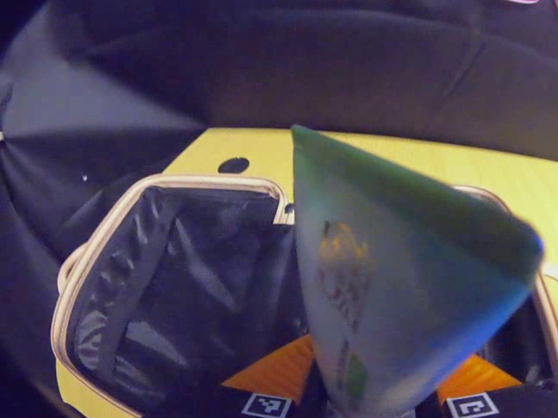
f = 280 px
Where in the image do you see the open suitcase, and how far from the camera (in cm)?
x=166, y=294, 24.4 centimeters
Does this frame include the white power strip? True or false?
False.
